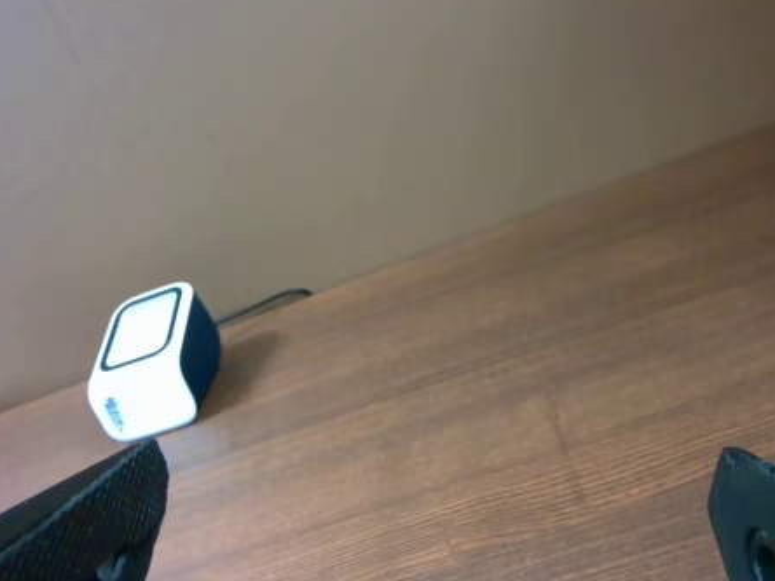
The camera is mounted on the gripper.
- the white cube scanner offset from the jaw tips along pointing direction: 31.5 cm
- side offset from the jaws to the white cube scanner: left 23.8 cm
